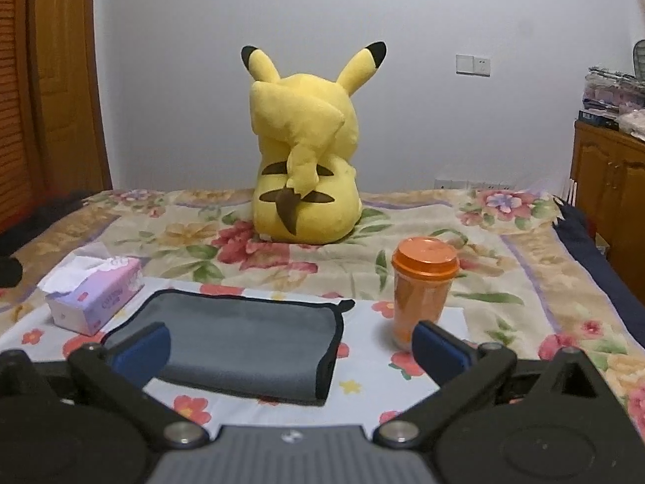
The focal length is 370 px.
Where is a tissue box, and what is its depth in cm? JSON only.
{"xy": [83, 310], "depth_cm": 45.7}
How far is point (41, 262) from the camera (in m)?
0.685
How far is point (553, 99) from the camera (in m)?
1.374
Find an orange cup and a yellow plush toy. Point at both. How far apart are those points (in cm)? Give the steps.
Orange cup: at (425, 263), depth ≈ 39.2 cm
Yellow plush toy: at (304, 122), depth ≈ 67.9 cm
Gap in the image plane ≈ 28.0 cm
Depth gap = 67.9 − 39.2 = 28.7 cm
Total distance = √(gap in the image plane² + depth gap²) = √(28.0² + 28.7²) = 40.1 cm
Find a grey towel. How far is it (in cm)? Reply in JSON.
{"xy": [240, 346], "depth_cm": 44.9}
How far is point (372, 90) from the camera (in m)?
1.582
